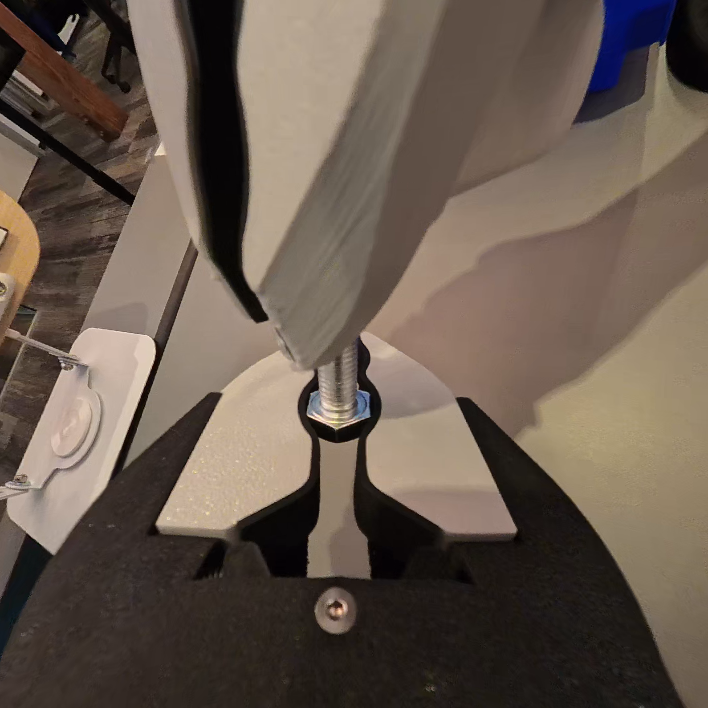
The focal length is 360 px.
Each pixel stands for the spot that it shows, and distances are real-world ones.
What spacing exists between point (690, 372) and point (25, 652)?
0.253 metres

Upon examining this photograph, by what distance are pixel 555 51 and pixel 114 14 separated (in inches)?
37.02

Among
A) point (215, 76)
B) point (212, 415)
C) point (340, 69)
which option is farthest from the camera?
point (212, 415)

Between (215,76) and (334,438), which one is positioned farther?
(334,438)

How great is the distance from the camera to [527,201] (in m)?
0.249

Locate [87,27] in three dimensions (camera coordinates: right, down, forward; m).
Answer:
(-2.734, -3.330, 3.615)

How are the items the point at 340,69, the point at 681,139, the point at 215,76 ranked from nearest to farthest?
the point at 340,69 < the point at 215,76 < the point at 681,139

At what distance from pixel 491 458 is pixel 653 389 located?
0.163 metres

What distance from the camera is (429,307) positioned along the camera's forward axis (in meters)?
0.254

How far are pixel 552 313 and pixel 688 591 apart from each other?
0.467 feet

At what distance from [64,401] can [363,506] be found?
467mm

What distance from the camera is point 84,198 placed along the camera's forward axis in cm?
239.4

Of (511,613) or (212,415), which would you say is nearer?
(511,613)

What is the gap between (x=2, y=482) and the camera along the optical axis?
1755 millimetres

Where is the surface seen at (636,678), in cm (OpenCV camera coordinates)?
(3.7, 4.3, 4.8)

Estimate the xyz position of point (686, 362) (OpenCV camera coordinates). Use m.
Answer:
(0.166, 0.005, 0.186)

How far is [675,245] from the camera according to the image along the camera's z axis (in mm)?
204

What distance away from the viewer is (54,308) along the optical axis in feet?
6.897

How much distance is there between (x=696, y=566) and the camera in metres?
0.161

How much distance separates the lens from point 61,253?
2.298 metres

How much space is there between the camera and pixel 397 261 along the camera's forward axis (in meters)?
0.047

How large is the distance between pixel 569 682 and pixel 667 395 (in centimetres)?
19.2
